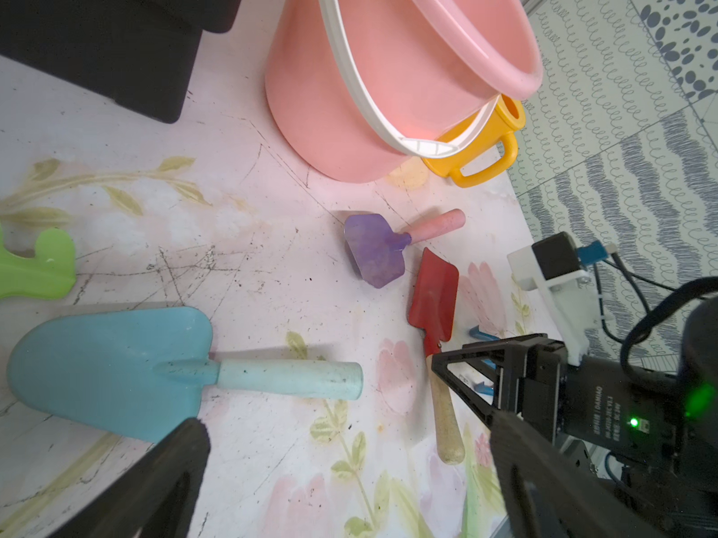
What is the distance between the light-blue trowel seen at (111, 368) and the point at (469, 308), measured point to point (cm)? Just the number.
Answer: 37.4
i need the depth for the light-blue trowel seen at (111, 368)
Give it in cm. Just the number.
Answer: 16.4
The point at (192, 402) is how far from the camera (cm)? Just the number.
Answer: 18.5
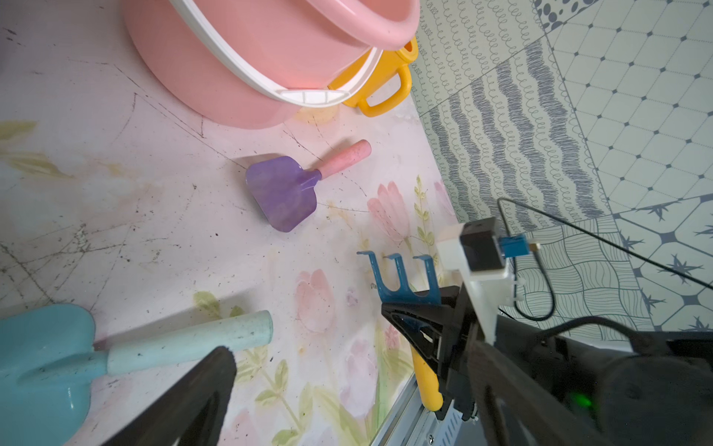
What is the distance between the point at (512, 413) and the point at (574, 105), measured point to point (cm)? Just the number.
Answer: 61.4
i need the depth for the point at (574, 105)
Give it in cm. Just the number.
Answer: 48.3
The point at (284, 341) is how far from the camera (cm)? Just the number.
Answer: 24.8
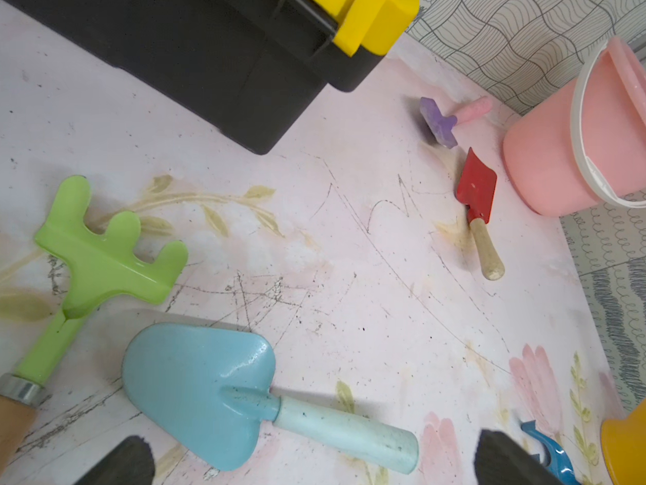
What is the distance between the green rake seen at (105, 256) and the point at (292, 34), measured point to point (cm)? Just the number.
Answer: 15.0
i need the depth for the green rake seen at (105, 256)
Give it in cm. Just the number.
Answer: 18.8
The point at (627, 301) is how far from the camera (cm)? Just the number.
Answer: 62.1
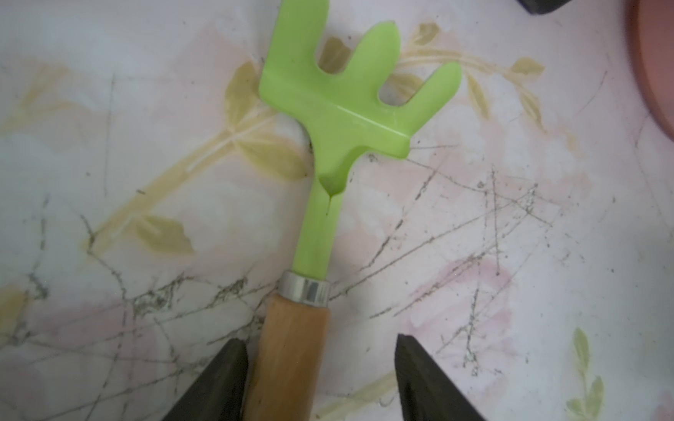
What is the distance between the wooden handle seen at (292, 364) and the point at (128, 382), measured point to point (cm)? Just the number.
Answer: 5.4
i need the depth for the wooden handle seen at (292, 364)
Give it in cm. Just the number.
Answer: 8.3
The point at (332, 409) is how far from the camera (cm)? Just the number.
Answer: 10.8
